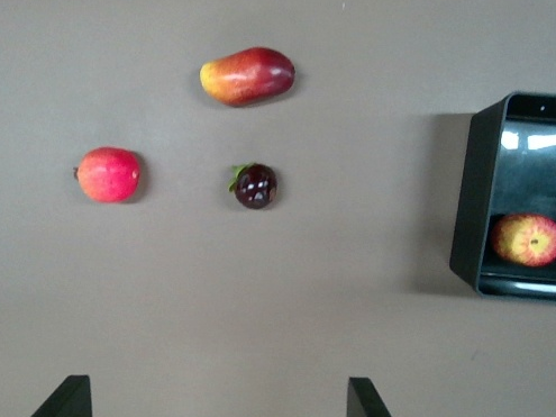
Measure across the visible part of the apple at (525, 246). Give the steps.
Real size ~ 6.4 cm
Edges: (522, 264), (531, 214)
Apparent size = sqrt((531 - 522)**2 + (264 - 214)**2) = 51 px
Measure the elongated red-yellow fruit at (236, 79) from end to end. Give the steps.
Real size ~ 11.6 cm
Edges: (204, 89), (291, 63)
Apparent size = sqrt((291 - 204)**2 + (89 - 63)**2) = 91 px
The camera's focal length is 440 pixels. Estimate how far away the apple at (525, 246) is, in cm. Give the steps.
Depth = focal length * real size / apparent size = 440 * 6.4 / 51 = 55.2 cm
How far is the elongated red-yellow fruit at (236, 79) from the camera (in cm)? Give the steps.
Depth = focal length * real size / apparent size = 440 * 11.6 / 91 = 56.1 cm
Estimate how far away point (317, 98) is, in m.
0.596
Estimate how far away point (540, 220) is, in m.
0.544
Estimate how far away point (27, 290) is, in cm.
65.7
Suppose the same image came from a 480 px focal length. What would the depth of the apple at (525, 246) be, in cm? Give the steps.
Depth = focal length * real size / apparent size = 480 * 6.4 / 51 = 60.2 cm
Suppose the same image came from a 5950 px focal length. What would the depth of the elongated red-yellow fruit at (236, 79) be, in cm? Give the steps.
Depth = focal length * real size / apparent size = 5950 * 11.6 / 91 = 758.5 cm
